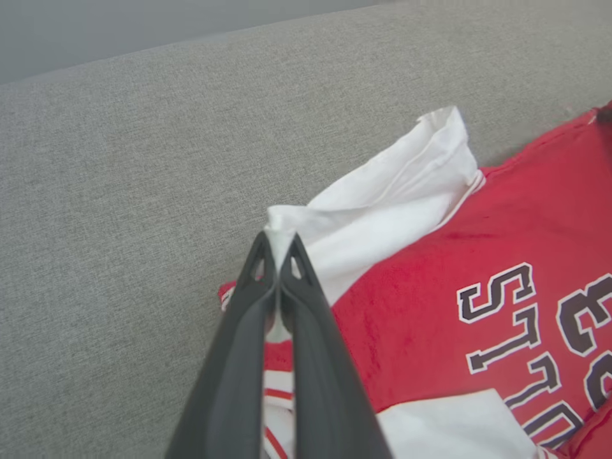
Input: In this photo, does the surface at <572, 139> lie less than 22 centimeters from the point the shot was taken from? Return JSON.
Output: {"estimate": false}
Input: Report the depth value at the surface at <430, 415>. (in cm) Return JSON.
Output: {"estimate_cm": 19.2}
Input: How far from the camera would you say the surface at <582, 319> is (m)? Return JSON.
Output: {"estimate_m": 0.244}
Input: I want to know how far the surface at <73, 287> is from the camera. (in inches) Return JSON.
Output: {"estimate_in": 6.7}
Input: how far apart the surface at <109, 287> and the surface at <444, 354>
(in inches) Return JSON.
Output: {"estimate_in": 8.4}
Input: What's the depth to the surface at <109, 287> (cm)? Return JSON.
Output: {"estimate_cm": 17.4}
